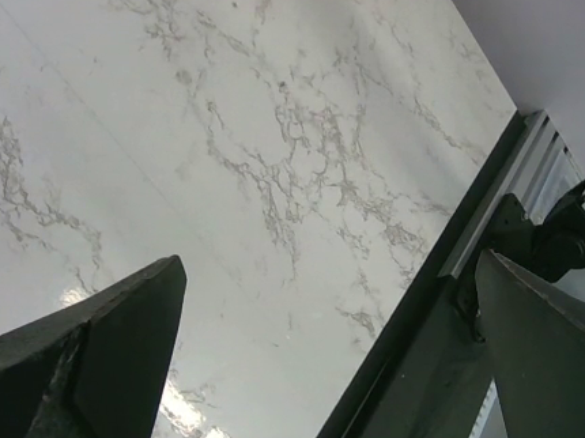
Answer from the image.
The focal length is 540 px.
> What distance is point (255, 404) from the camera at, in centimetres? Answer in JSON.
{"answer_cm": 40}
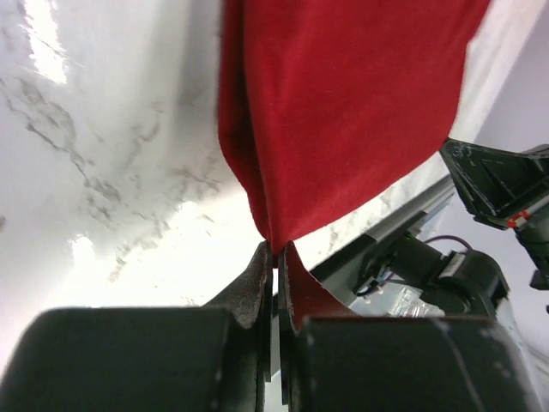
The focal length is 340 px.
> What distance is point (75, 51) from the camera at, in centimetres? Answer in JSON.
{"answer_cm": 10}
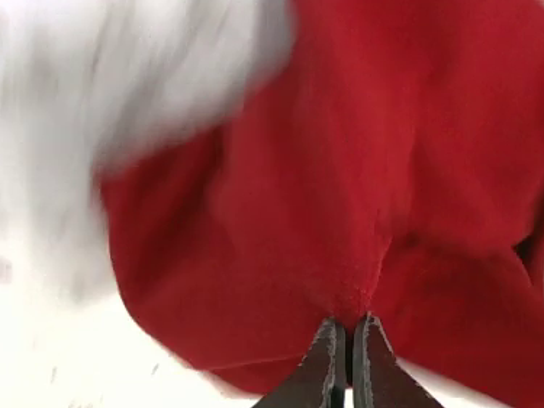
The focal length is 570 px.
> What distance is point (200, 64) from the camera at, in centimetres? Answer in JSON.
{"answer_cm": 31}
